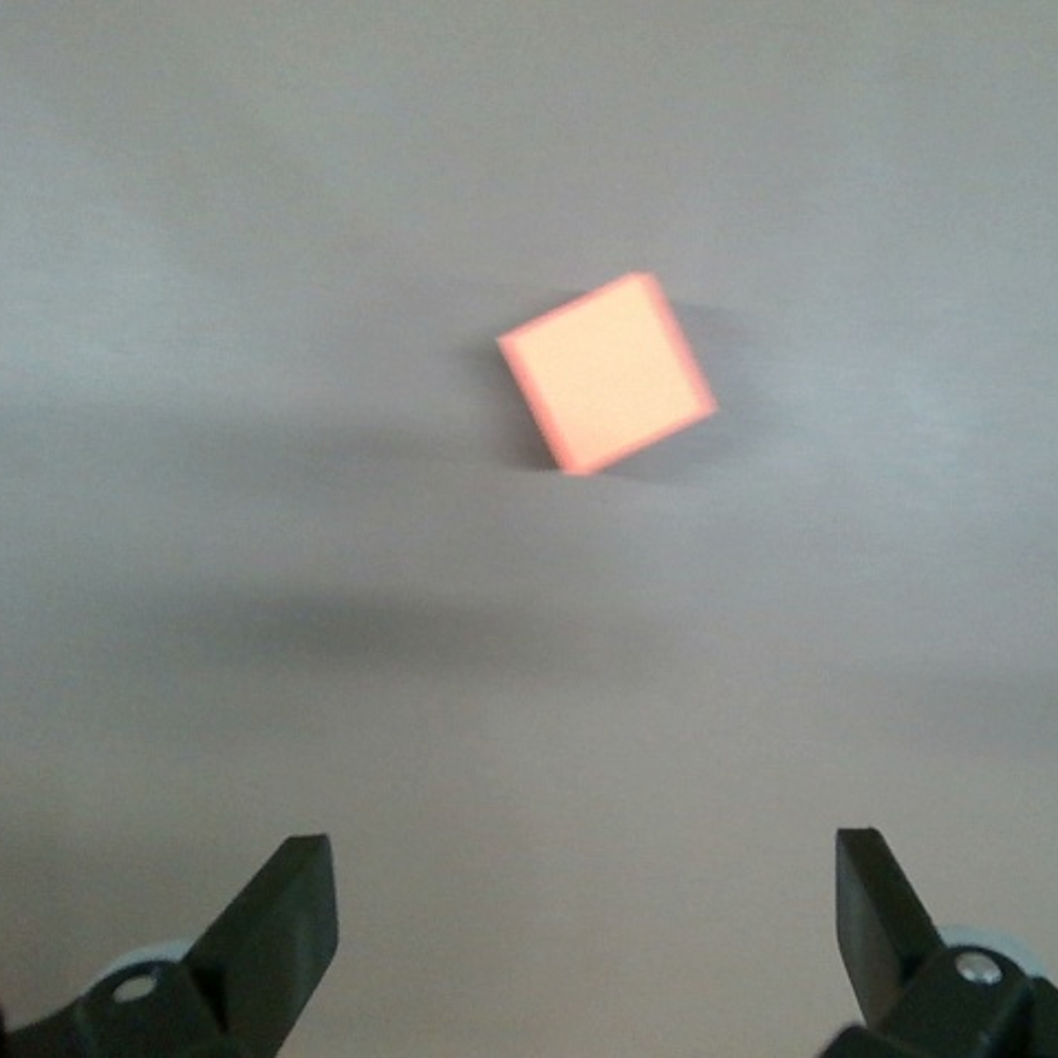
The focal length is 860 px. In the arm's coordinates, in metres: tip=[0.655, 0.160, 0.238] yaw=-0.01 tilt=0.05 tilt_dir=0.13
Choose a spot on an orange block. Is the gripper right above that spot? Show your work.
Orange block: at (607, 371)
Going straight down, the gripper lands at: (594, 602)
Gap right in the image ≈ 0.007 m
Gap up in the image ≈ 0.103 m
Image right, in the arm's axes = (cos(yaw), sin(yaw)) = (cos(-0.01), sin(-0.01)) = (1.000, -0.010)
Image up, in the arm's axes = (-sin(yaw), cos(yaw)) = (0.010, 1.000)
Move = gap right × image right + gap up × image up = 0.007 × (1.000, -0.010) + 0.103 × (0.010, 1.000) = (0.008, 0.103) m
Goal = tip + move = (0.655, 0.160) + (0.008, 0.103) = (0.663, 0.263) m
Length of the move = √(0.008² + 0.103²) = 0.103 m
Lined up (within 0.02 m)? 0.103 ≥ 0.02, so no
